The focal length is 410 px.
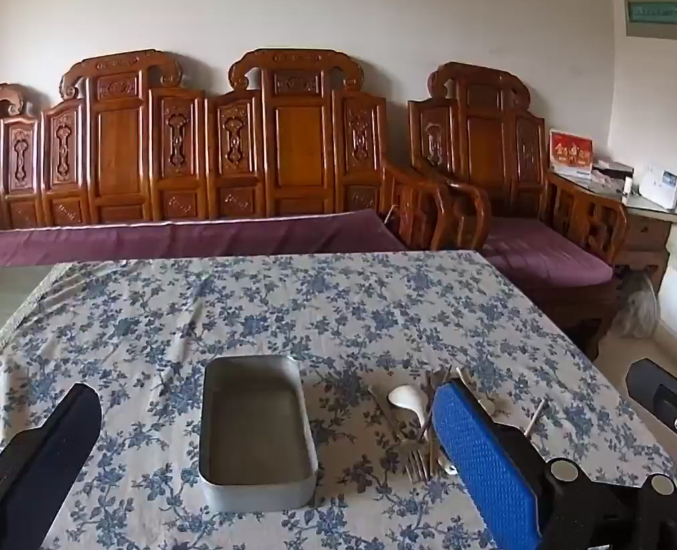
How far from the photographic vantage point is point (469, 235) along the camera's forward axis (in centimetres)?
123.3

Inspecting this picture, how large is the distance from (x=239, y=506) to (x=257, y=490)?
1.43 inches

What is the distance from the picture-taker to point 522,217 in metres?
1.740

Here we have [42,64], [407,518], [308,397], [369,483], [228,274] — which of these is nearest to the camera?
[407,518]

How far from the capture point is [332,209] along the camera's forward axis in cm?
159.9

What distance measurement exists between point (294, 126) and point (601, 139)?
65.45 inches

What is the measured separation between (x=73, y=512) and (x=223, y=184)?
1.329 m

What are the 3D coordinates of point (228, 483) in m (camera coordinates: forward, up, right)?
(0.406, -0.234, -0.115)

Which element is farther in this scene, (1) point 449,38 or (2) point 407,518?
(1) point 449,38

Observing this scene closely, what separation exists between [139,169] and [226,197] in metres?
0.364

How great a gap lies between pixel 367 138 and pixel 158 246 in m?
0.894

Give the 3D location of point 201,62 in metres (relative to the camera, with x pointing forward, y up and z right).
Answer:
(1.392, 0.838, -0.510)

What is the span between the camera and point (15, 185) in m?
1.302

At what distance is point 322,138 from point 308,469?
1322 mm

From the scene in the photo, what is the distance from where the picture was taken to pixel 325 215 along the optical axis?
154.3cm

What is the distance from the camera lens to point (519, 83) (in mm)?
1611

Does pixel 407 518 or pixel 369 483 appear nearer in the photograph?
pixel 407 518

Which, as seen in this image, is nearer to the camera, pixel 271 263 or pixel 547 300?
pixel 271 263

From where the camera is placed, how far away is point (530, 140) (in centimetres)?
169.0

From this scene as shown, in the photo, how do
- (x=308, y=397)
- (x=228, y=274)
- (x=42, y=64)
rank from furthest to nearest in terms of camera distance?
(x=42, y=64)
(x=228, y=274)
(x=308, y=397)

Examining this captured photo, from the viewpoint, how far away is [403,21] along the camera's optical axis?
146.8 centimetres

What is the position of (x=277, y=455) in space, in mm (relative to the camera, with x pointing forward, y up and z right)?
(453, -216, -67)

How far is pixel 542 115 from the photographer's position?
67.95 inches
